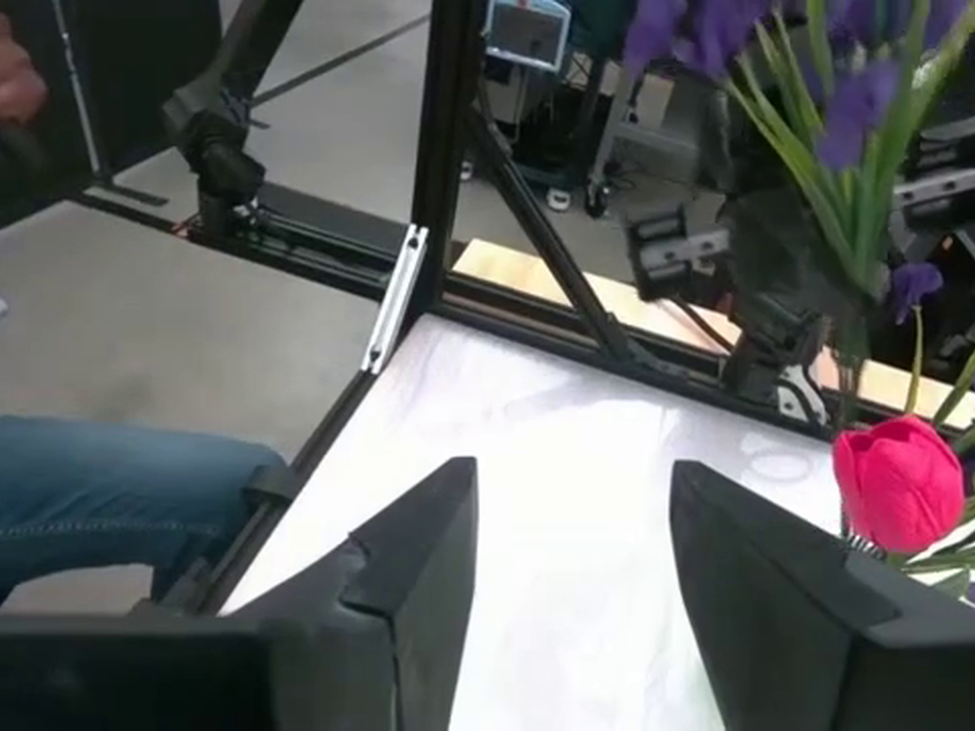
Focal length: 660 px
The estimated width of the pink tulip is four centimetres.
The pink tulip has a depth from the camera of nineteen centimetres.
